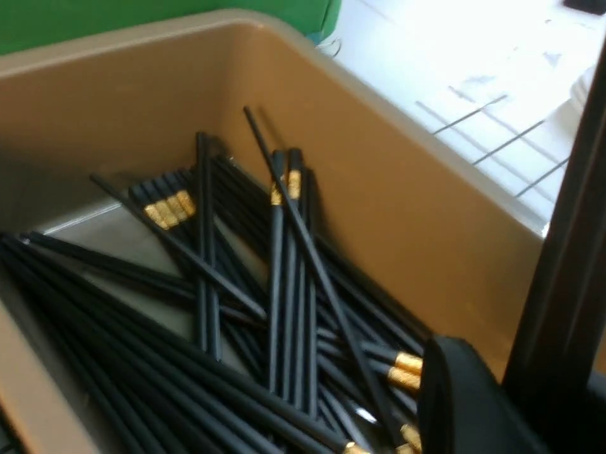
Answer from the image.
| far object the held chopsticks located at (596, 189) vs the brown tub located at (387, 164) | The brown tub |
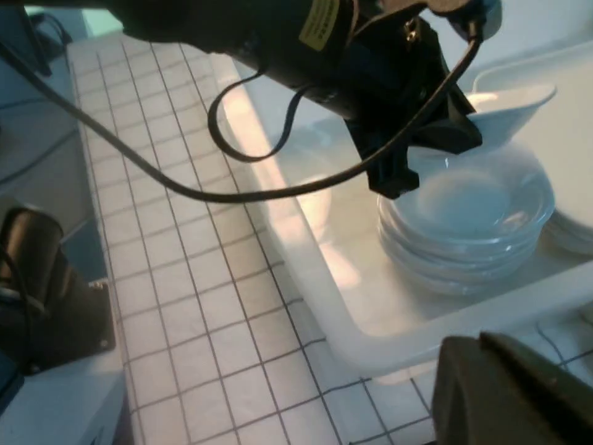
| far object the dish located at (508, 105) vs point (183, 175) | Point (183, 175) |
